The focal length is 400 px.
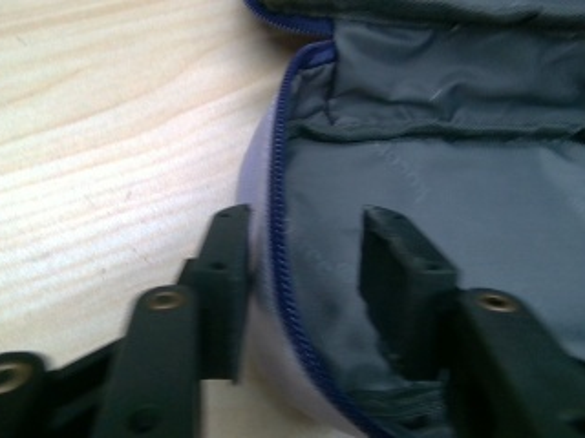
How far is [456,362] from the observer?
71 millimetres

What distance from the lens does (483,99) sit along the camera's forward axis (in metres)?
0.167

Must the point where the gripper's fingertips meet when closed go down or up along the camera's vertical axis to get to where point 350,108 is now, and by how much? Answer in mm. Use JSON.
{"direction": "up", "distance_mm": 51}

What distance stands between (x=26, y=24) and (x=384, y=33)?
0.469 ft

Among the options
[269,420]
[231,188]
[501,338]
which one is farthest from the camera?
[231,188]

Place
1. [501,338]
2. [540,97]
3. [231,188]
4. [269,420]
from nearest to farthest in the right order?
[501,338]
[269,420]
[231,188]
[540,97]

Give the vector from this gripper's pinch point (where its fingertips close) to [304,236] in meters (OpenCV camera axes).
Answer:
(-0.001, -0.002, 0.013)

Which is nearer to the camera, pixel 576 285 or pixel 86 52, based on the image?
pixel 576 285

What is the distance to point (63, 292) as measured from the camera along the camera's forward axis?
0.394 ft

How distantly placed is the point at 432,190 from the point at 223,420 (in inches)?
4.19

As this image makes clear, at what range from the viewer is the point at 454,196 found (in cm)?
15.1

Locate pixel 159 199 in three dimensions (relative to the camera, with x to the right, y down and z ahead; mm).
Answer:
(-46, -7, 136)

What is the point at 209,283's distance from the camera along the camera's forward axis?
0.236 feet

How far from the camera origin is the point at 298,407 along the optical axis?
0.376 feet

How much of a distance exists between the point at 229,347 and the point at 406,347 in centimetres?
3.4

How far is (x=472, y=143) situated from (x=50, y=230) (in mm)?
163

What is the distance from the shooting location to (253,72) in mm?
163

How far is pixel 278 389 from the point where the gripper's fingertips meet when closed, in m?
0.045

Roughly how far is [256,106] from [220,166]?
0.101 ft

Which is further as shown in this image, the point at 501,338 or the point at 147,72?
the point at 147,72

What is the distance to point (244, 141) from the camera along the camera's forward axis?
0.492ft

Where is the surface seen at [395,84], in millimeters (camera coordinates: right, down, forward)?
(40, -53, 157)

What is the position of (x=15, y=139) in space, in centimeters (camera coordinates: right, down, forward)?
(-9.9, -2.9, 13.7)

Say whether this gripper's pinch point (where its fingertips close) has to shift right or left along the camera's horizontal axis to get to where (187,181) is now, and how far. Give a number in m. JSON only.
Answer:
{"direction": "left", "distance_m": 0.042}

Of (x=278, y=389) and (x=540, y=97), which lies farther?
(x=540, y=97)

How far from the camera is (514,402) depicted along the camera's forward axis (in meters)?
0.053

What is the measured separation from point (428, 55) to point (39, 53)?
15.3cm
